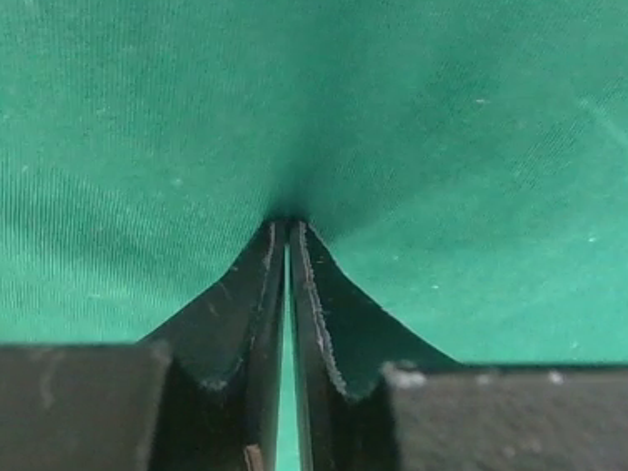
> distance camera the fabric near (94, 10)
Reply in plain English.
I'd estimate 10.1 centimetres.
> Lateral shift needed to align the end effector with the fabric near (94, 10)? Reply in plain English.
Should be 2.9 centimetres to the left.
